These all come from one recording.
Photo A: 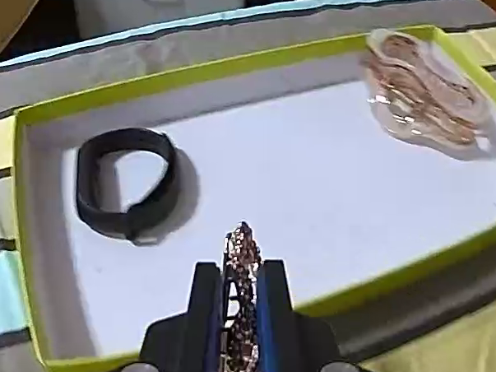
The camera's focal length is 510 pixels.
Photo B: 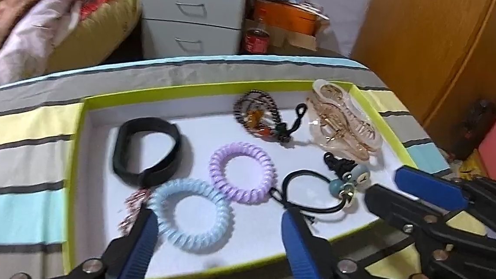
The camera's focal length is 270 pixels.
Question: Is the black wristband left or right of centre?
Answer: left

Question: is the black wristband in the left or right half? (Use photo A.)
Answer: left

